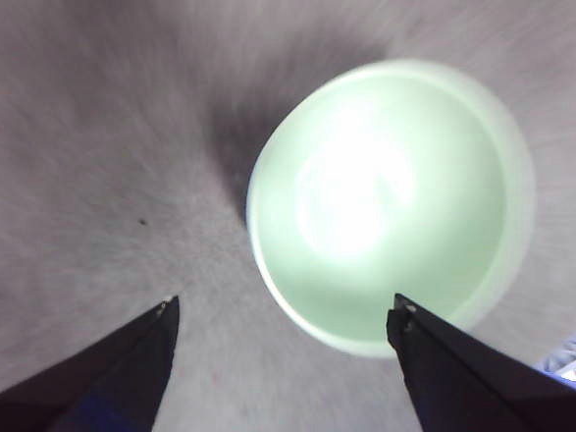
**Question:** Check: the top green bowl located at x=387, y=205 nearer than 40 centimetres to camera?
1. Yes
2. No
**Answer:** 1

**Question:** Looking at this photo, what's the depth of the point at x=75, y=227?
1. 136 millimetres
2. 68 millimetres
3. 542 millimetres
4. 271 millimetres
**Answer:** 4

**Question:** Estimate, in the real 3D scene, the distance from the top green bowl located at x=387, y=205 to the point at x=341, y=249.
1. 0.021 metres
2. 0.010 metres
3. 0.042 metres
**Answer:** 3

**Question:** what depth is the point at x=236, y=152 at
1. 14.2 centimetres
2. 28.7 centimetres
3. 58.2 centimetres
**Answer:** 2

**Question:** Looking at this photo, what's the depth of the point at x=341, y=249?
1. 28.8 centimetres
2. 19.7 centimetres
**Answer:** 1

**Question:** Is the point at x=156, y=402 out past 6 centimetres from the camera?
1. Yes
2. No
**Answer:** 1

